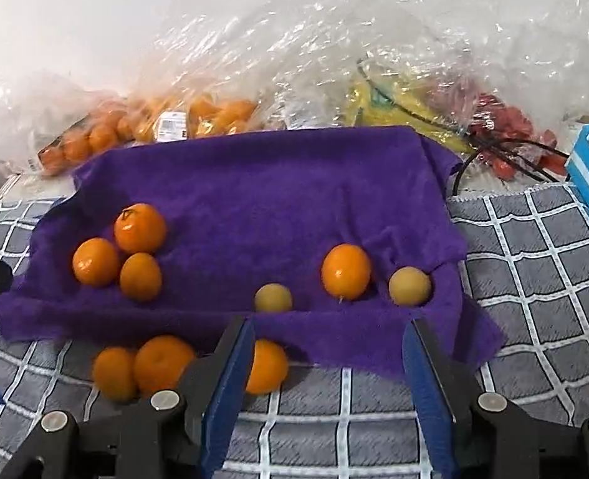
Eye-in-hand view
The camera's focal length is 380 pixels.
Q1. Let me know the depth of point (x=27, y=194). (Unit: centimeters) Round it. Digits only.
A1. 43

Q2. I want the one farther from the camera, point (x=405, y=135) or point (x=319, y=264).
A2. point (x=405, y=135)

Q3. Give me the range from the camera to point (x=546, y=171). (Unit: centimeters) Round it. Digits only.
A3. 32

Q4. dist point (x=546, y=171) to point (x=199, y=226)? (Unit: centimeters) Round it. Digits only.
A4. 34

